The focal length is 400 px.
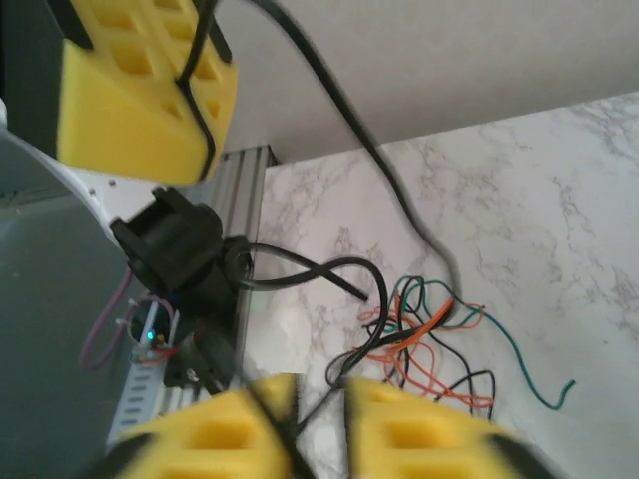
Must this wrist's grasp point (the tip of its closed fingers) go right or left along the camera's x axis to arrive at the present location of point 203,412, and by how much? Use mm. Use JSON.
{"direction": "left", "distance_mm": 22}

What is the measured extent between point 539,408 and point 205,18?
34.4 centimetres

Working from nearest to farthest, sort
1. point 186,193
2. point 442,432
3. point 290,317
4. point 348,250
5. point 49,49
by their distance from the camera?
point 442,432 → point 49,49 → point 290,317 → point 348,250 → point 186,193

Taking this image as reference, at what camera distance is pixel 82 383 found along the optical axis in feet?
1.394

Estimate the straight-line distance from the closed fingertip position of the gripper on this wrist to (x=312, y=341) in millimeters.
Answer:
307

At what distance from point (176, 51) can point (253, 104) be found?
52.5 cm

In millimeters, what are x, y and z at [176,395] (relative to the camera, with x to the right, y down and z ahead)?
(-143, 152, 390)

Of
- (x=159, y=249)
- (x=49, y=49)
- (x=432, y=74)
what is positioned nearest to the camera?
(x=49, y=49)

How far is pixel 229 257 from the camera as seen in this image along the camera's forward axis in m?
0.437

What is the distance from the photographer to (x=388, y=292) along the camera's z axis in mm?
411

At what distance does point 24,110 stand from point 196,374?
335mm

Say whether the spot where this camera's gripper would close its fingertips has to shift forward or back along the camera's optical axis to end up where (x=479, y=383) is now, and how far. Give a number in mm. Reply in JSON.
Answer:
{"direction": "forward", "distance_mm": 237}

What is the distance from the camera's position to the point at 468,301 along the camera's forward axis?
38.4 centimetres

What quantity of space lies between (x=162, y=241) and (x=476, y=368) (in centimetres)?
29.4

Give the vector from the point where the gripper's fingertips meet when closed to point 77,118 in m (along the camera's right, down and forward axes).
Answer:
(-0.060, -0.066, 0.003)

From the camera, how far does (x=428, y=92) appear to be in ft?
1.969

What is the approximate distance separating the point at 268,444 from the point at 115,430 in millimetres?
399

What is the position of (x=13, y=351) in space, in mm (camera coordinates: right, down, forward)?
(-374, 134, 477)

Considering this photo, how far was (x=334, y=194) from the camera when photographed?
0.541 metres

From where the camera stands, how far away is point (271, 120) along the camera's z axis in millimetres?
629

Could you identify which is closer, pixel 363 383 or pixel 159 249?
pixel 363 383

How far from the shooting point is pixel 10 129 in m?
0.116

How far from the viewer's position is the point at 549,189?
45.7 centimetres

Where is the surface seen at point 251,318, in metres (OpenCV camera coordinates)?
(-0.075, 0.083, 0.430)

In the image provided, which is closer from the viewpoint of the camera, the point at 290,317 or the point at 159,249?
the point at 159,249

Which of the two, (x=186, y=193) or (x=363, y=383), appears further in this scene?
(x=186, y=193)

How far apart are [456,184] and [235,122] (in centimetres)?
35.7
